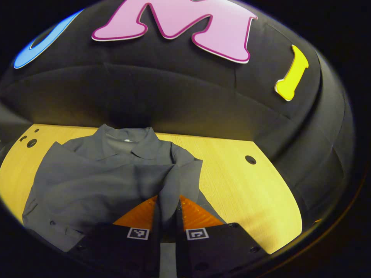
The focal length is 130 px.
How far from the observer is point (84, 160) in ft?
0.711

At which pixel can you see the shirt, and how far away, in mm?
[96, 181], 179 mm

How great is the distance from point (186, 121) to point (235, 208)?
0.323 meters

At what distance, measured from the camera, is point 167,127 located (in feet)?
1.335

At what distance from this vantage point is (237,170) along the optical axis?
1.220 feet

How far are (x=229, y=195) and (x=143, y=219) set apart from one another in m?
0.267

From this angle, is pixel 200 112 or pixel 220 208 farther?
pixel 200 112

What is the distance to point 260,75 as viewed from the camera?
0.265 metres

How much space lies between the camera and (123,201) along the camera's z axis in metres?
0.172

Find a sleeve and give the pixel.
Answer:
(170, 185)

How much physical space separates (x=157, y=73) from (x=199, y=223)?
0.303 meters

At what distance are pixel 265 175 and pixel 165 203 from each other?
42.8 centimetres

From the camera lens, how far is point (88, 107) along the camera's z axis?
265 mm

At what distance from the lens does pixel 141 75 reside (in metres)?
0.234

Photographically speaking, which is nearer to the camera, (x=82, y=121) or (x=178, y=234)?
(x=178, y=234)

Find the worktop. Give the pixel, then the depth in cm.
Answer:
[242,189], 30.5 cm

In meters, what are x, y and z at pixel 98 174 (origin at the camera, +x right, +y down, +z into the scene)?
(-0.175, 0.084, 0.196)

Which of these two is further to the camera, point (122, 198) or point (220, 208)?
point (220, 208)

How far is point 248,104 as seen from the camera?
356mm

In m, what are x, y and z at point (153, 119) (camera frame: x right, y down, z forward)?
(-0.098, -0.068, 0.363)
